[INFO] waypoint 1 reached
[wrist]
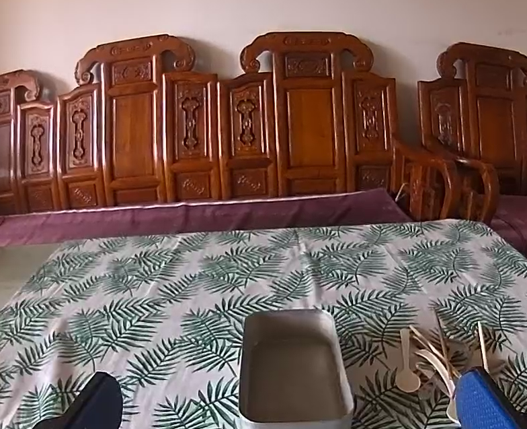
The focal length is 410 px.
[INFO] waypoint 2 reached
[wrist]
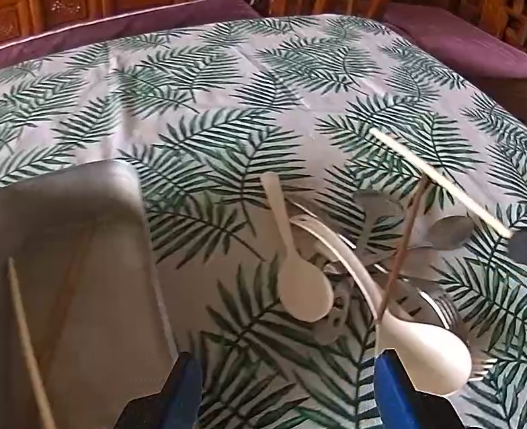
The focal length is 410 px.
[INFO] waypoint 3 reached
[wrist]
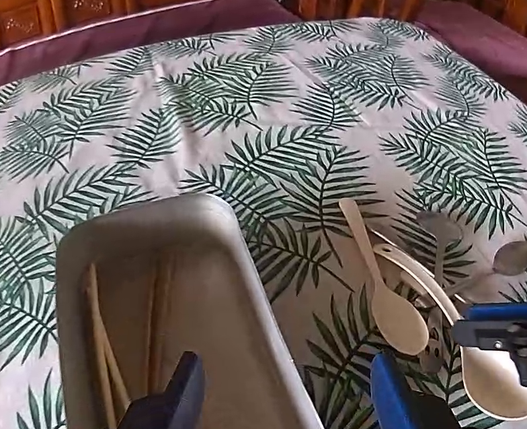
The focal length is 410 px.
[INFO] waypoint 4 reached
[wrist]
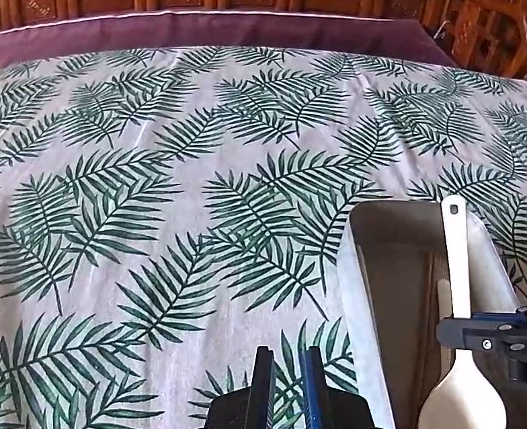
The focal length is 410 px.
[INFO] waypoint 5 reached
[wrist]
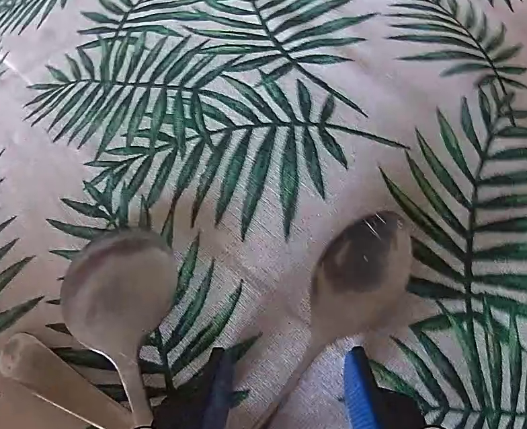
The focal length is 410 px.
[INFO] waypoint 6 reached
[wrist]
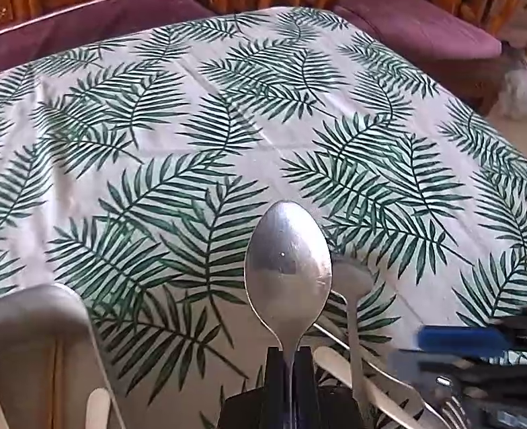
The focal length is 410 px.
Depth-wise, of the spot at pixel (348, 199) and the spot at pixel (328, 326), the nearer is the spot at pixel (328, 326).
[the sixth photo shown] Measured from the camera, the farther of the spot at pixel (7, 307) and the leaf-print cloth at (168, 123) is the leaf-print cloth at (168, 123).
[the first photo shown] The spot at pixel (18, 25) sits 1.52 m from the camera.
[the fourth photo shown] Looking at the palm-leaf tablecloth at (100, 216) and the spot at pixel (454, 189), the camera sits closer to the palm-leaf tablecloth at (100, 216).
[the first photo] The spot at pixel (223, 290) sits 0.73 m from the camera.
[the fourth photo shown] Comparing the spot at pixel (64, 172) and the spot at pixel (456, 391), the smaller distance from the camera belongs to the spot at pixel (456, 391).
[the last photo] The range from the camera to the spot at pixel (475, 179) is 0.39 m.
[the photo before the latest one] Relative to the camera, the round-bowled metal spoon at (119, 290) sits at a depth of 0.13 m.
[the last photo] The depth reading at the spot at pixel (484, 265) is 0.31 m.
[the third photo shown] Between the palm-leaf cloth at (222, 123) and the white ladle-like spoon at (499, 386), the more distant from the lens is the palm-leaf cloth.
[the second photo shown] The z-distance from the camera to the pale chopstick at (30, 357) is 0.21 m.
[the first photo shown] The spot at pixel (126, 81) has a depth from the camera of 1.57 m.
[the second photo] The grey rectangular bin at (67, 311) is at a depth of 0.25 m.
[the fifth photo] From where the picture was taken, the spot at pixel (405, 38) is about 0.19 m away.
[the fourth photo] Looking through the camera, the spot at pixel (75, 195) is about 0.38 m away.
